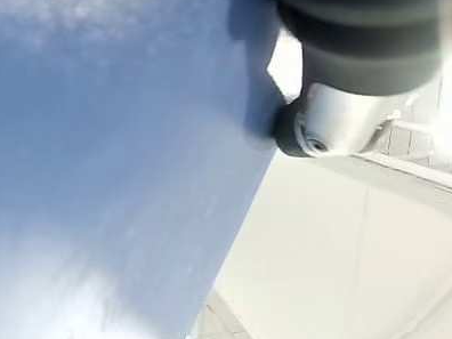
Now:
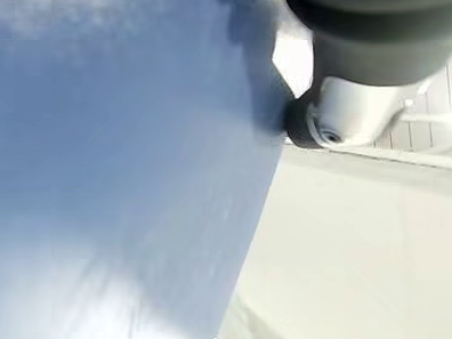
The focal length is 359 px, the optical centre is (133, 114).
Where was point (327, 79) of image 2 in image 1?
on the gripper
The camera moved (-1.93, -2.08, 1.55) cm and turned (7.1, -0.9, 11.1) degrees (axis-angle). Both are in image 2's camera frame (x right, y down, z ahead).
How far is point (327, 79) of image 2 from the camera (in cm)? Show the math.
Same point in image 1: it moves with the camera, so can't triangulate
Depth by eye ~ 9.3 cm
